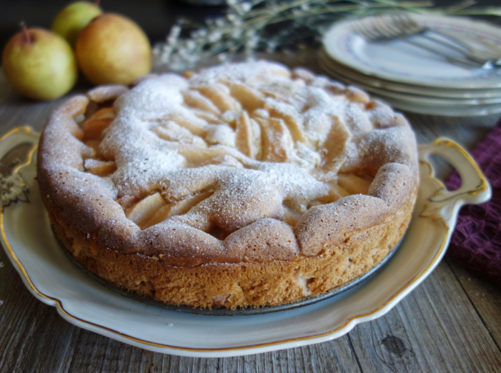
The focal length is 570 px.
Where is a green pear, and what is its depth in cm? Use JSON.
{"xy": [112, 50], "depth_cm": 57.2}
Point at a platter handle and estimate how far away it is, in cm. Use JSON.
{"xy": [467, 175], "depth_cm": 39.6}
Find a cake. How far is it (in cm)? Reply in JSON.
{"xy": [229, 184], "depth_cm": 33.9}
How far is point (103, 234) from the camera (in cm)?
31.7
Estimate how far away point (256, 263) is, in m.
0.310
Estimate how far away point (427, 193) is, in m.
0.403
